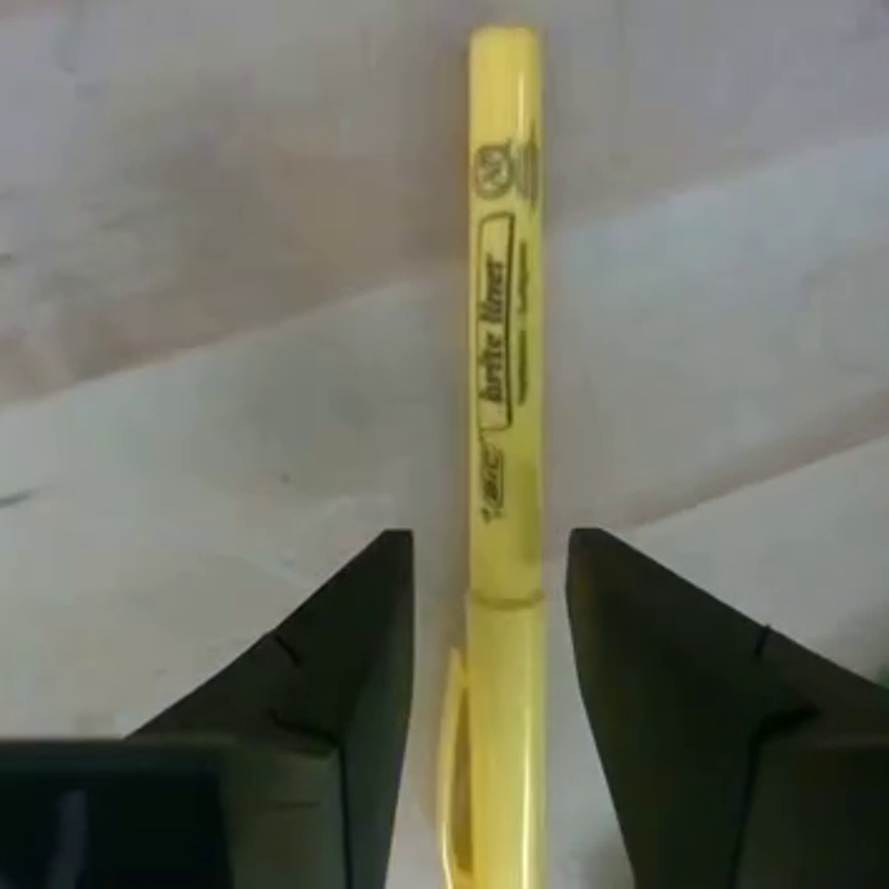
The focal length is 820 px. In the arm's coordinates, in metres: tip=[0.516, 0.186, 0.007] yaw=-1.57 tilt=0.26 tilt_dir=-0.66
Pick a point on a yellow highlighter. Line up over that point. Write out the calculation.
Yellow highlighter: pixel (497, 364)
Where the gripper would land: (510, 572)
Error right in the picture ≈ -0.002 m
Error up in the picture ≈ 0.028 m
Picture right, in the arm's axes = (cos(yaw), sin(yaw)) = (cos(-1.57), sin(-1.57)) = (0.001, -1.000)
Picture up, in the arm's axes = (-sin(yaw), cos(yaw)) = (1.000, 0.001)
Move = error right × picture right + error up × picture up = -0.002 × (0.001, -1.000) + 0.028 × (1.000, 0.001) = (0.028, 0.002) m
Goal = tip + move = (0.516, 0.186) + (0.028, 0.002) = (0.544, 0.188) m
Length of the move = √(0.028² + 0.002²) = 0.028 m
Lined up already (within 0.02 m)? 0.028 ≥ 0.02, so no
